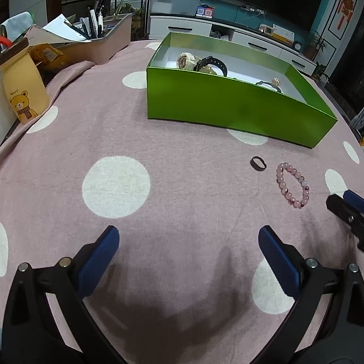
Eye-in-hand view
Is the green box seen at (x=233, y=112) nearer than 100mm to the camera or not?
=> no
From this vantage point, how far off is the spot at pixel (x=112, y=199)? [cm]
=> 15.5cm
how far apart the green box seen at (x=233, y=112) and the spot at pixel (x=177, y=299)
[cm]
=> 20.9cm
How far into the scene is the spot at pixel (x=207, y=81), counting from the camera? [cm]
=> 15.8cm
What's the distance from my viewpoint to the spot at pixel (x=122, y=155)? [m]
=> 0.179m
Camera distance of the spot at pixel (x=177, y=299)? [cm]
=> 11.9cm
